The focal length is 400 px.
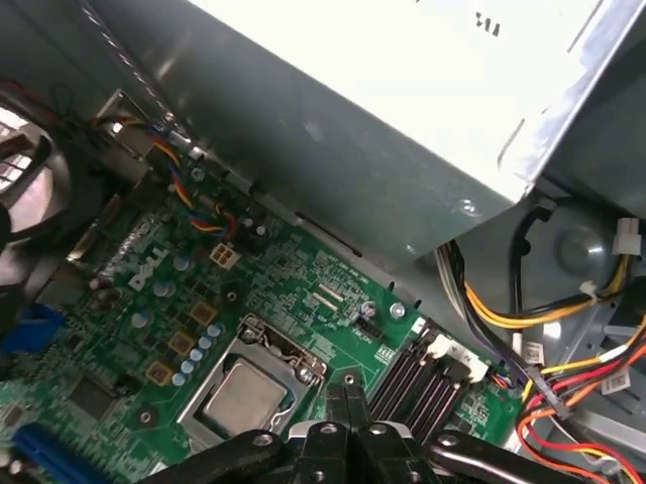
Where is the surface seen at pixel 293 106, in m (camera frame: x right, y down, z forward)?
(-0.007, -0.034, 0.096)

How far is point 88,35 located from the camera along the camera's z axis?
0.149m

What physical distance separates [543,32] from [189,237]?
185 millimetres

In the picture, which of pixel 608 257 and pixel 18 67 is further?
pixel 608 257

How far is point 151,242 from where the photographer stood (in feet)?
0.708

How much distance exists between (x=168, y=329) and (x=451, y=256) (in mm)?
150

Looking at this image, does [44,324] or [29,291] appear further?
[44,324]

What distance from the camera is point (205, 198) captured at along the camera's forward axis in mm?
217

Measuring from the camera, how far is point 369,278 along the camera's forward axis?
0.213m

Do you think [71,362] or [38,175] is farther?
[71,362]

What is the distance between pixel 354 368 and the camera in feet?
0.676

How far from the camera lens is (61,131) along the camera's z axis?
4.90 inches

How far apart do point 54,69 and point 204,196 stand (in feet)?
0.288

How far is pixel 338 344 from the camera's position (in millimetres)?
208

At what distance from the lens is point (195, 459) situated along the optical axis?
0.091 m

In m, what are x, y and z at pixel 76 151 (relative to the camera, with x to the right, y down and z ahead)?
(-0.089, -0.034, 0.142)

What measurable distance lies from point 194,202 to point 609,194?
0.736ft

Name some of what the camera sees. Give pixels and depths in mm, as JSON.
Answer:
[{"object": "green motherboard", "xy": [303, 292], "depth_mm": 212}, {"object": "cpu", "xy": [241, 398], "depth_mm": 198}, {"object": "socket", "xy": [263, 356], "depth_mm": 204}]
